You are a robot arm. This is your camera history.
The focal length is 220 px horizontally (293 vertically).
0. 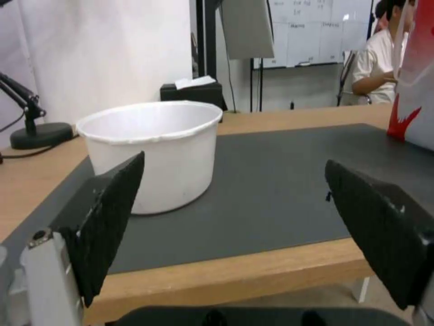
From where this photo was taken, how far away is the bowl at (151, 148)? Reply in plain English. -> From the viewpoint of this photo, the bowl at (151, 148) is 27.6 cm away.
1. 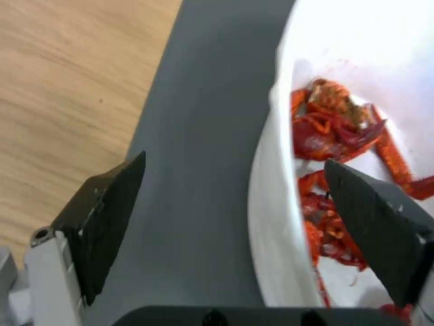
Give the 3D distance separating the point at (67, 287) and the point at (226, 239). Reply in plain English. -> The point at (67, 287) and the point at (226, 239) sit about 11.0 cm from each other.
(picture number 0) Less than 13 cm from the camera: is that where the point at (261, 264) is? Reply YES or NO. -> NO
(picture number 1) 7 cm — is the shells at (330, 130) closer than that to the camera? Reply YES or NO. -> NO
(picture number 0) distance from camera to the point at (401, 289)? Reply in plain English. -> The photo places the point at (401, 289) at a depth of 7.6 cm.
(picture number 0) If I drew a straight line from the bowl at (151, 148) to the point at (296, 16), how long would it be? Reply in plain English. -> The 3D distance between the bowl at (151, 148) and the point at (296, 16) comes to 301.1 cm.
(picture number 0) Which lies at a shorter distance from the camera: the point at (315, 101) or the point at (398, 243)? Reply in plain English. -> Between the point at (315, 101) and the point at (398, 243), the lens is nearest to the point at (398, 243).
